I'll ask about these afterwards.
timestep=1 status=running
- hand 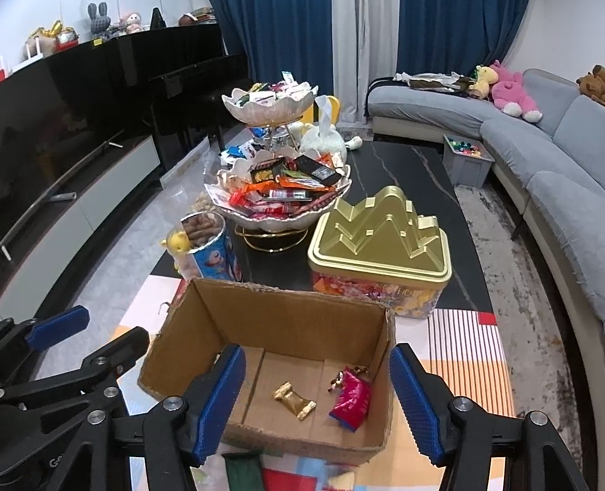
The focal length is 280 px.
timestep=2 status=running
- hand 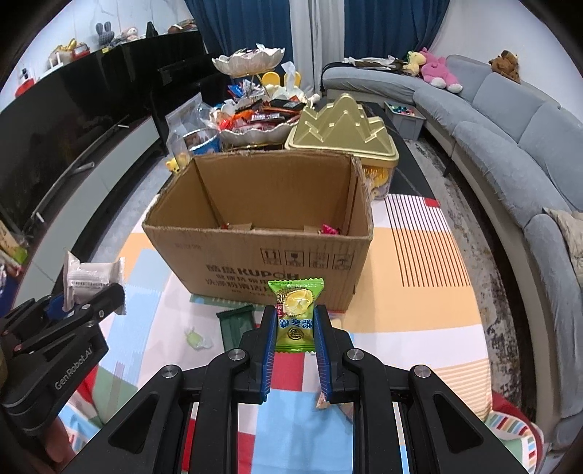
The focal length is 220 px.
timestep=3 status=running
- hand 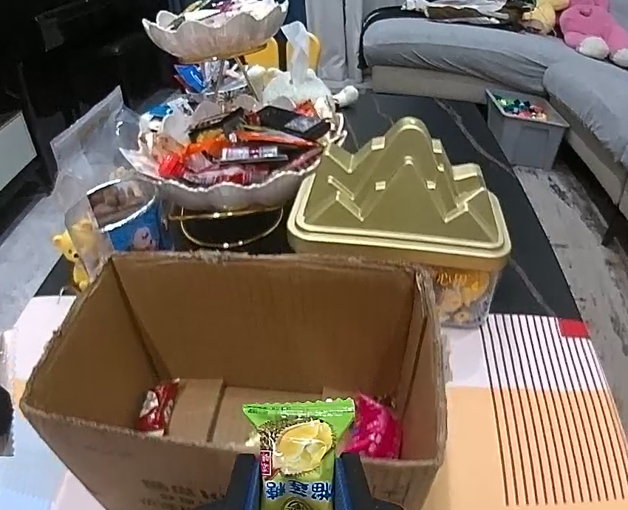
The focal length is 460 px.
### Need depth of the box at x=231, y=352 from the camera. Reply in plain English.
Close to 0.370 m.

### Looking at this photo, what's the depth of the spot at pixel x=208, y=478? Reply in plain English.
That's 0.216 m.

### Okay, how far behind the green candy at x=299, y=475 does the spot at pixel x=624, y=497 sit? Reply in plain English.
Estimated 0.186 m.

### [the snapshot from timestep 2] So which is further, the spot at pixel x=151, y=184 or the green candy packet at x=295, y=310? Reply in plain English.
The spot at pixel x=151, y=184 is deeper.

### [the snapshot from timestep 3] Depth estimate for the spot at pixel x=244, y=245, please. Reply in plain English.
0.585 m or so.

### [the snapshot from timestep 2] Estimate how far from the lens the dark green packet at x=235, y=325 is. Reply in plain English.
Looks like 0.285 m.

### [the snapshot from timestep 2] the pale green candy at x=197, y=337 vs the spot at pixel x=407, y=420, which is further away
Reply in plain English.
The pale green candy at x=197, y=337 is farther.

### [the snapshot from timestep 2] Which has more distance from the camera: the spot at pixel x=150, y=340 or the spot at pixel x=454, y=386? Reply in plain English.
The spot at pixel x=150, y=340 is the farther one.

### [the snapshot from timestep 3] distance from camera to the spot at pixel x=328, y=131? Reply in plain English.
0.560 m.

